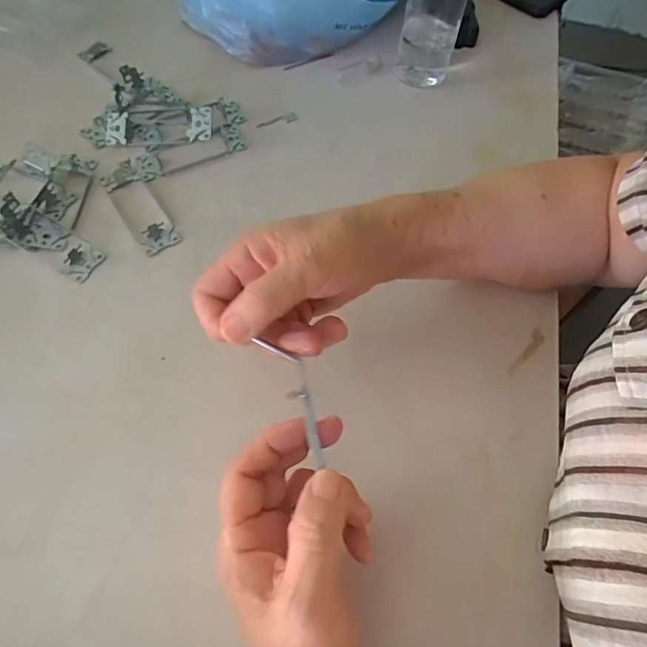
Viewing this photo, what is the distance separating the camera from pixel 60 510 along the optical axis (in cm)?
31.5

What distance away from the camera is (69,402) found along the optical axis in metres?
0.346

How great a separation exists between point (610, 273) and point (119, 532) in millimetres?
420

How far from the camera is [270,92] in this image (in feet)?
1.597

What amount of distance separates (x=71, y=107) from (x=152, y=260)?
0.697ft

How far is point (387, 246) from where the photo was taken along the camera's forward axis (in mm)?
300

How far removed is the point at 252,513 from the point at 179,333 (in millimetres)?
168

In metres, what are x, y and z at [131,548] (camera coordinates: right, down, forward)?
(-0.127, 0.149, 0.306)

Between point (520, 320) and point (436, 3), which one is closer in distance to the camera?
point (520, 320)

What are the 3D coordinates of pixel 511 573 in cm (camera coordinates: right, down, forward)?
(12.0, 15.9, 29.4)

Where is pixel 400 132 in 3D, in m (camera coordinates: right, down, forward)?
(0.081, -0.203, 0.490)

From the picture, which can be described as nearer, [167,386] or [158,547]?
[158,547]

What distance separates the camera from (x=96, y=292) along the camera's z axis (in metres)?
0.384

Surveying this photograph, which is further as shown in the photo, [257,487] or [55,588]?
[55,588]

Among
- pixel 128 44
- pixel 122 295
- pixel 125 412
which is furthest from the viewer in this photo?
pixel 128 44

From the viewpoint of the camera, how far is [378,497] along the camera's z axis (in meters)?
0.316

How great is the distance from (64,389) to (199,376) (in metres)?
0.104

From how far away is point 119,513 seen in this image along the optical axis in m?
0.314

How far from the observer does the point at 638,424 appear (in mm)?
225

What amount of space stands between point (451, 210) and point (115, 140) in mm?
336

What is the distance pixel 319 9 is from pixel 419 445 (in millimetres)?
447

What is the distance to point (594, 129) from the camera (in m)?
0.805

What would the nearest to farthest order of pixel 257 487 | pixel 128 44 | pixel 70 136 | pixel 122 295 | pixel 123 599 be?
pixel 257 487, pixel 123 599, pixel 122 295, pixel 70 136, pixel 128 44
